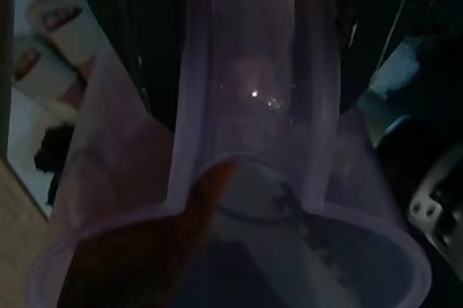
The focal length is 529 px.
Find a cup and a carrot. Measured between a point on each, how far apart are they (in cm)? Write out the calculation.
Cup: pixel (235, 258), depth: about 15.9 cm
Carrot: pixel (127, 284), depth: about 9.3 cm
Difference across the image: about 2.5 cm
Depth difference = 15.9 - 9.3 = 6.6 cm
Straight-line distance = sqrt(difference across the image^2 + depth difference^2) = sqrt(2.5^2 + 6.6^2) = 7.1 cm
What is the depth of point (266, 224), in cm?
15.4
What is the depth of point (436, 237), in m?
0.33
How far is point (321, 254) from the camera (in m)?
0.15
